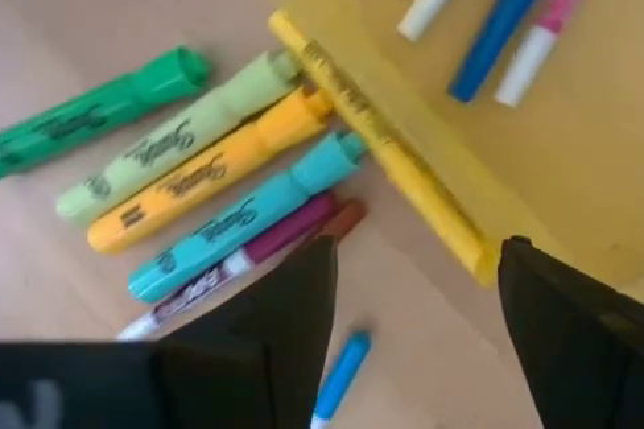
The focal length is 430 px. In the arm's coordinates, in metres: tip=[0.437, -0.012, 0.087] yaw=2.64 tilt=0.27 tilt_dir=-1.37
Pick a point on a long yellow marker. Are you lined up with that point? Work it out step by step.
Long yellow marker: pixel (382, 152)
Going straight down, the gripper lands at: (439, 212)
Offset right in the image ≈ -0.024 m
Offset up in the image ≈ 0.025 m
Image right, in the arm's axes = (cos(yaw), sin(yaw)) = (cos(2.64), sin(2.64)) = (-0.877, 0.481)
Image up, in the arm's axes = (-sin(yaw), cos(yaw)) = (-0.481, -0.877)
Move = offset right · image right + offset up · image up = -0.024 · (-0.877, 0.481) + 0.025 · (-0.481, -0.877) = (0.009, -0.033) m
New position = tip + move = (0.437, -0.012) + (0.009, -0.033) = (0.446, -0.045) m
Length of the move = √(0.009² + (-0.033)²) = 0.034 m
Lined up (within 0.02 m)? 0.034 ≥ 0.02, so no
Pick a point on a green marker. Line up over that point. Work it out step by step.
Green marker: pixel (85, 112)
Going straight down, the gripper lands at: (439, 212)
Offset right in the image ≈ -0.144 m
Offset up in the image ≈ 0.041 m
Image right, in the arm's axes = (cos(yaw), sin(yaw)) = (cos(2.64), sin(2.64)) = (-0.877, 0.481)
Image up, in the arm's axes = (-sin(yaw), cos(yaw)) = (-0.481, -0.877)
Move = offset right · image right + offset up · image up = -0.144 · (-0.877, 0.481) + 0.041 · (-0.481, -0.877) = (0.107, -0.105) m
New position = tip + move = (0.437, -0.012) + (0.107, -0.105) = (0.544, -0.117) m
Length of the move = √(0.107² + (-0.105)²) = 0.150 m
Lined up to begin with (within 0.02 m)? 0.150 ≥ 0.02, so no
